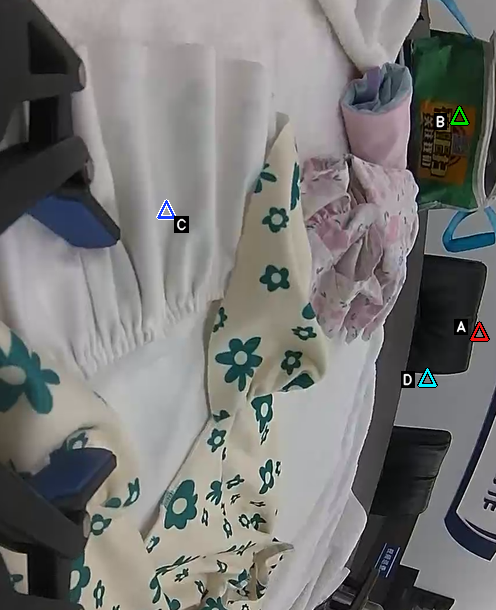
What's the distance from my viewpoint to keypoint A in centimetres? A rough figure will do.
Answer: It's 234 cm away.
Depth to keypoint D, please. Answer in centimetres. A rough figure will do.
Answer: Keypoint D sits about 259 cm away.
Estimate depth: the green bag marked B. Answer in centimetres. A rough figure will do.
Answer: I'd estimate 53 cm.
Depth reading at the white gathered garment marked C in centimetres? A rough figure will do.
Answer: Depth: 18 cm.
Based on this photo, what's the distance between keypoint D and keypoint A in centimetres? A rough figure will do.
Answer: About 47 cm apart.
